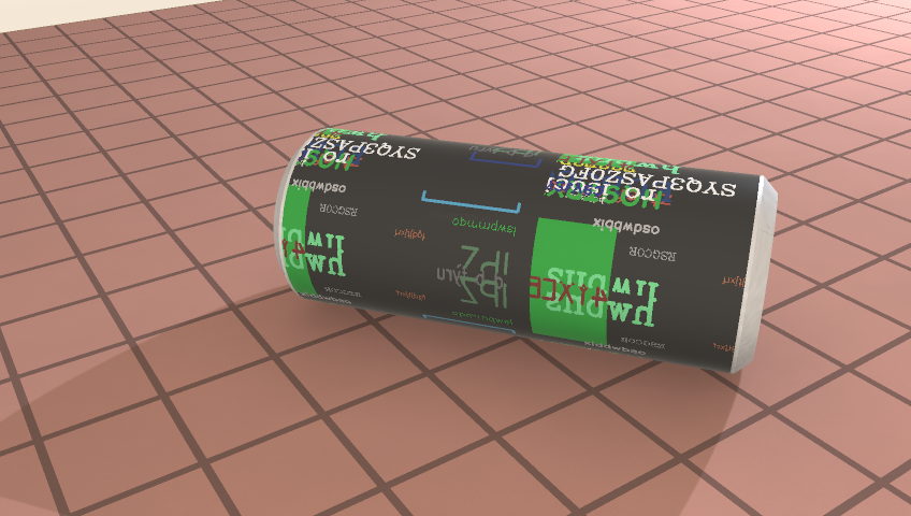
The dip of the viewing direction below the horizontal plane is 29°.
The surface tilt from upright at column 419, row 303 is 23°.
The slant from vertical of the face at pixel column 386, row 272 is 2°.
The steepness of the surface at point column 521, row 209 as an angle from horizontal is 43°.
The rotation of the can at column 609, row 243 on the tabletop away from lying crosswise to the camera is 19°.
